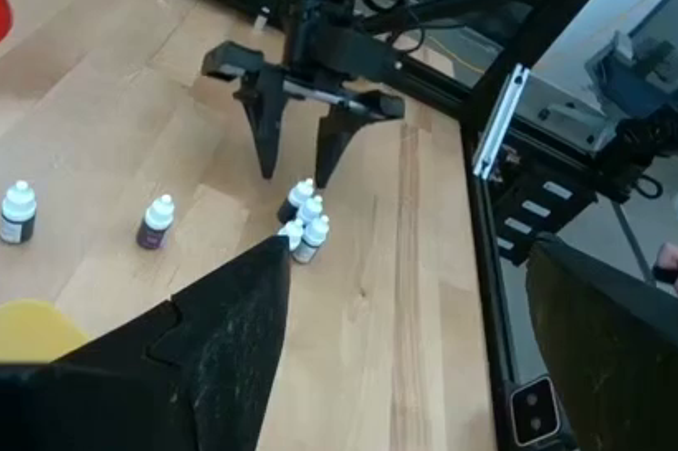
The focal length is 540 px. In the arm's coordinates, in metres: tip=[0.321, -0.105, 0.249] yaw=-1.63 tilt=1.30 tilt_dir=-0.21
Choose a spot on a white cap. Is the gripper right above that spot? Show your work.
White cap: pixel (20, 204)
Going straight down, the gripper lands: below the image
Offset right in the image ≈ -0.114 m
Offset up in the image ≈ 0.162 m
Image right, in the arm's axes = (cos(yaw), sin(yaw)) = (cos(-1.63), sin(-1.63)) = (-0.059, -0.998)
Image up, in the arm's axes = (-sin(yaw), cos(yaw)) = (0.998, -0.059)
Move = offset right × image right + offset up × image up = -0.114 × (-0.059, -0.998) + 0.162 × (0.998, -0.059) = (0.168, 0.104) m
Target = tip + move = (0.321, -0.105) + (0.168, 0.104) = (0.489, -0.001) m
Distance to move = √(0.168² + 0.104²) = 0.198 m
Lined up (within 0.02 m)? 0.198 ≥ 0.02, so no
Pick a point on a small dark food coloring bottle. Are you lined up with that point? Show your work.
Small dark food coloring bottle: pixel (300, 194)
Going straight down, the gripper lands: below the image
Offset right in the image ≈ 0.059 m
Offset up in the image ≈ 0.256 m
Image right, in the arm's axes = (cos(yaw), sin(yaw)) = (cos(-1.63), sin(-1.63)) = (-0.059, -0.998)
Image up, in the arm's axes = (-sin(yaw), cos(yaw)) = (0.998, -0.059)
Move = offset right × image right + offset up × image up = 0.059 × (-0.059, -0.998) + 0.256 × (0.998, -0.059) = (0.252, -0.074) m
Target = tip + move = (0.321, -0.105) + (0.252, -0.074) = (0.573, -0.179) m
Distance to move = √(0.252² + (-0.074)²) = 0.263 m
Lined up (within 0.02 m)? 0.263 ≥ 0.02, so no
